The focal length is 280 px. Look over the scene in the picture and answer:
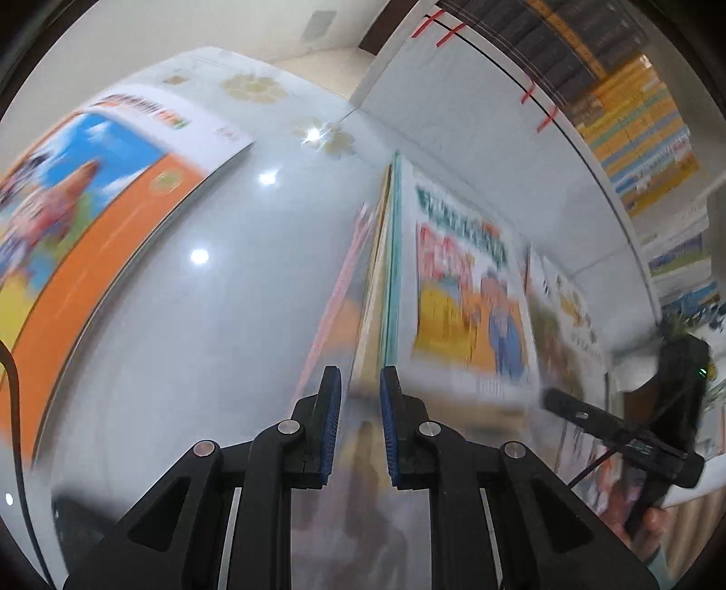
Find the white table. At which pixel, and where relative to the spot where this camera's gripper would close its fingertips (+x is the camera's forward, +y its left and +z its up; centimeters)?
[218, 317], offset (1.1, 7.9, 2.6)

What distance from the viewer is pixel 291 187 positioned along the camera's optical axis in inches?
7.97

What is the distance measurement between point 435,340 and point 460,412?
0.169 ft

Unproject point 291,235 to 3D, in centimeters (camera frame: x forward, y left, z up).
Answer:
(18.5, 4.7, 4.6)

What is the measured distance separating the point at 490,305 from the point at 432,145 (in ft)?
0.78

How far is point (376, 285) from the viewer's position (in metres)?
0.17

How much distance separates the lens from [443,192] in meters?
0.26

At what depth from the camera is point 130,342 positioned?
11.3cm

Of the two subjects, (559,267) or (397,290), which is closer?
(397,290)

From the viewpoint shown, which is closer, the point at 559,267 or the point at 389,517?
the point at 389,517

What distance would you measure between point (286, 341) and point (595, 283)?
1.829 feet

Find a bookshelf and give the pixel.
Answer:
(635, 109)

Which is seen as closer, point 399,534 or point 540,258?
point 399,534

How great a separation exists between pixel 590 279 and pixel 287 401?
1.809 feet

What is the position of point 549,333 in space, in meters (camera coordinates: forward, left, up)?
(0.303, -0.246, -0.040)

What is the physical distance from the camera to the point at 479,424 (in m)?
0.18

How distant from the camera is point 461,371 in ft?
0.56

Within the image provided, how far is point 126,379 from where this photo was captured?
10.5 cm

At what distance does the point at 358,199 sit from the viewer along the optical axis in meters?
0.23

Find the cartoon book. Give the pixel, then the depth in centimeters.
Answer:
(468, 304), 20.1 centimeters
